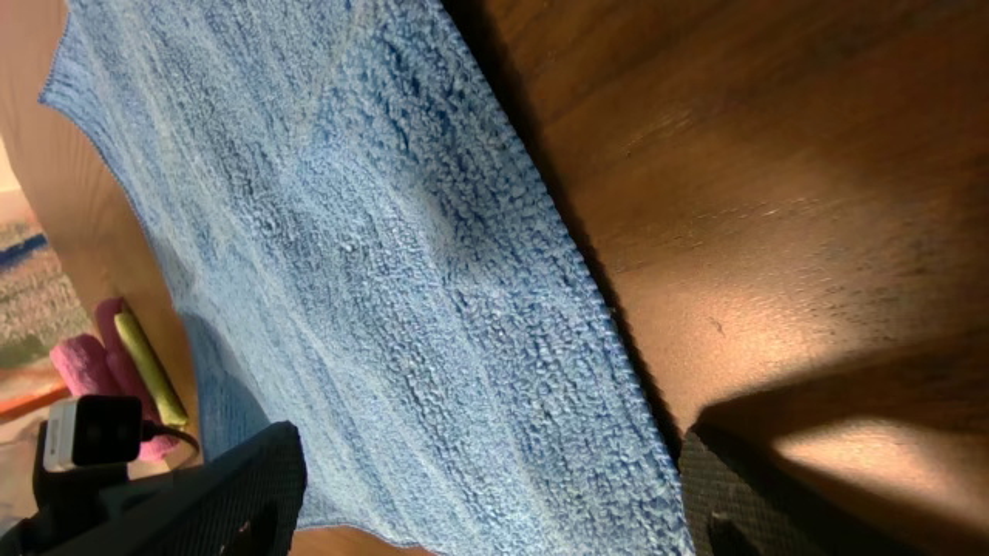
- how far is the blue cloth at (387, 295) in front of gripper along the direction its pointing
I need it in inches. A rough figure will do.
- 2 inches
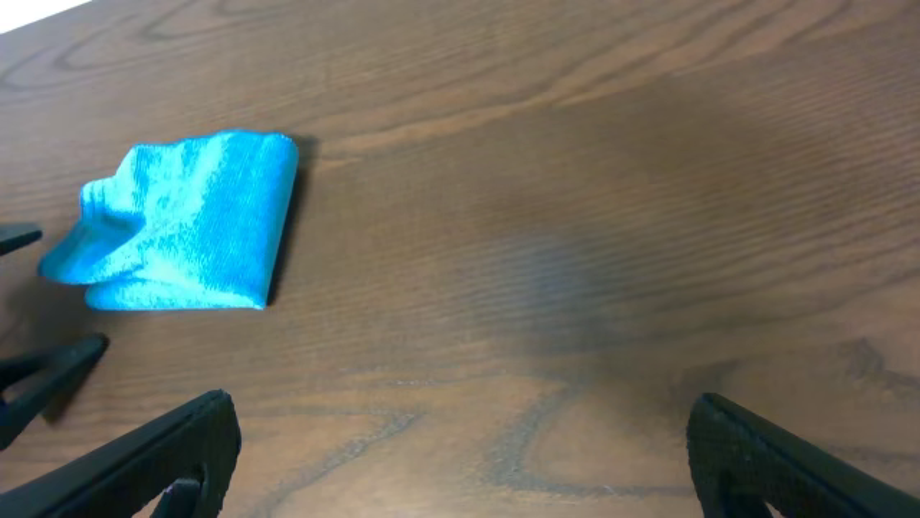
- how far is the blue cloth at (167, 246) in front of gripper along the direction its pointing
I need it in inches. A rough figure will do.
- 7 inches
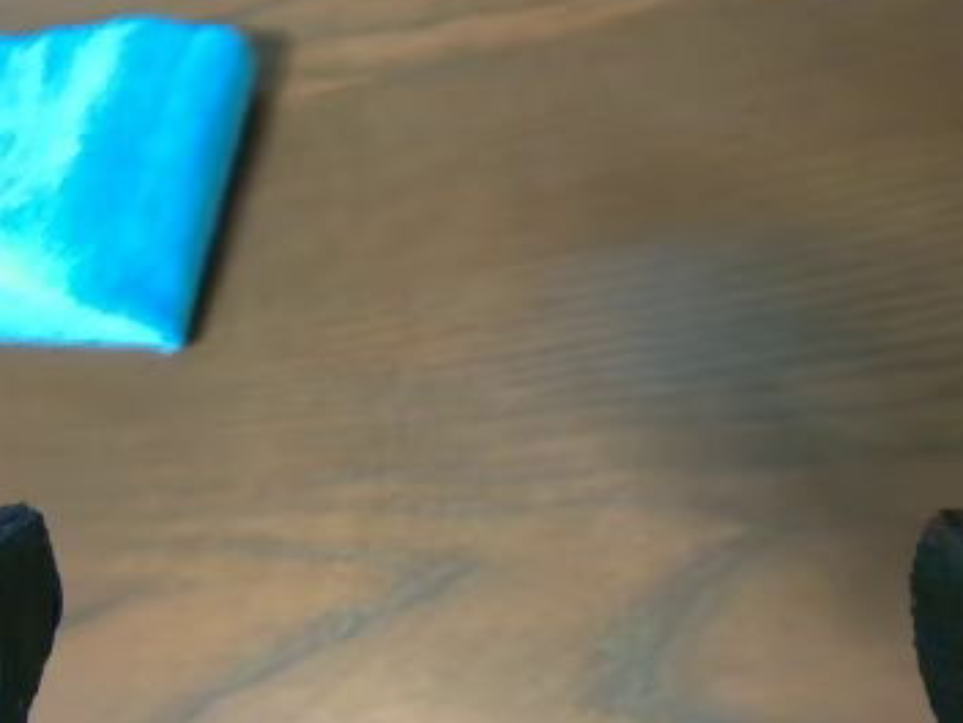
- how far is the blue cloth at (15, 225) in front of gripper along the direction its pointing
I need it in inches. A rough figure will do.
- 8 inches
